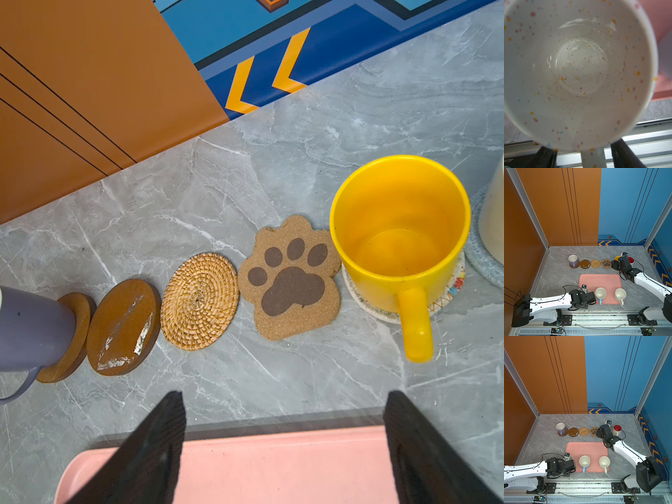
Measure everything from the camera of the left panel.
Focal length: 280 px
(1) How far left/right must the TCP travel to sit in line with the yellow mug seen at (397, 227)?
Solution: 0.100 meters to the right.
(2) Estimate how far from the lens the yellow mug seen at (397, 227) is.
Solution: 0.252 meters.
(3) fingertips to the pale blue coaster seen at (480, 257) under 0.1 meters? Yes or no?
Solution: No.
